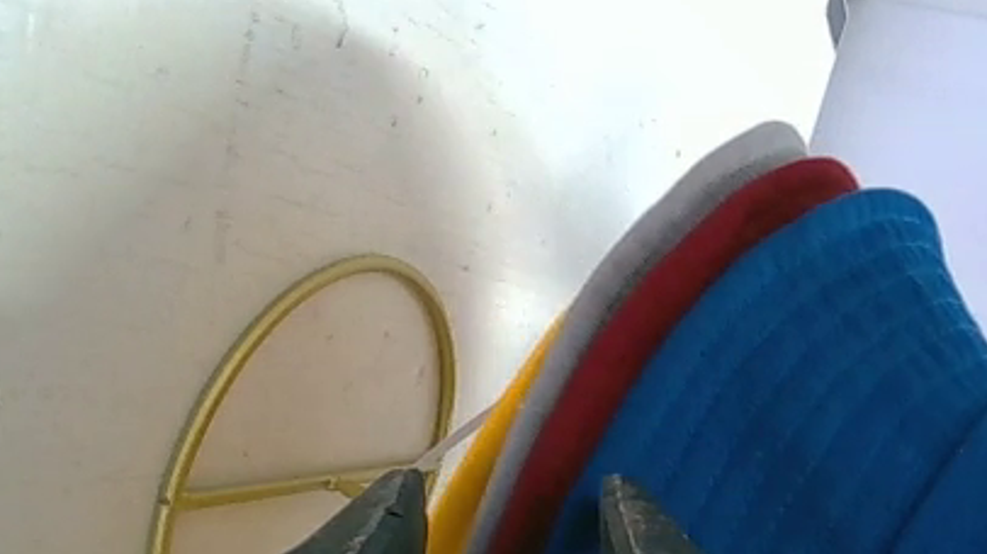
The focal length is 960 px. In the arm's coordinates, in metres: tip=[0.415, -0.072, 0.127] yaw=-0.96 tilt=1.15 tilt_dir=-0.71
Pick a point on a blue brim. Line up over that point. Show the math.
Blue brim: pixel (832, 428)
Spot straight below the gripper: (511, 495)
Error right in the image ≈ 0.048 m
Error up in the image ≈ -0.008 m (as if seen from straight overhead; perspective puts the point's pixel above the landing spot)
Image right, in the arm's axes = (cos(yaw), sin(yaw)) = (cos(-0.96), sin(-0.96)) = (0.574, -0.819)
Image up, in the arm's axes = (-sin(yaw), cos(yaw)) = (0.819, 0.574)
Move = error right × image right + error up × image up = 0.048 × (0.574, -0.819) + (-0.008) × (0.819, 0.574) = (0.021, -0.044) m
New position = tip + move = (0.415, -0.072) + (0.021, -0.044) = (0.436, -0.116) m
Distance to move = √(0.021² + (-0.044)²) = 0.049 m
Already lined up (within 0.02 m)? 0.049 ≥ 0.02, so no
